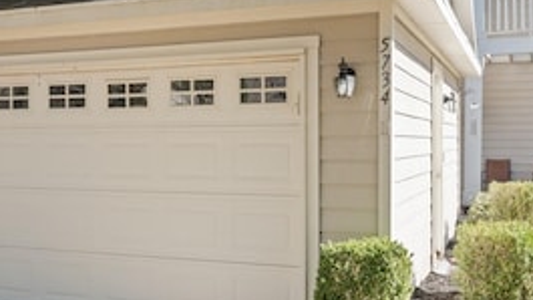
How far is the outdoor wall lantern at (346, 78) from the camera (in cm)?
527.7
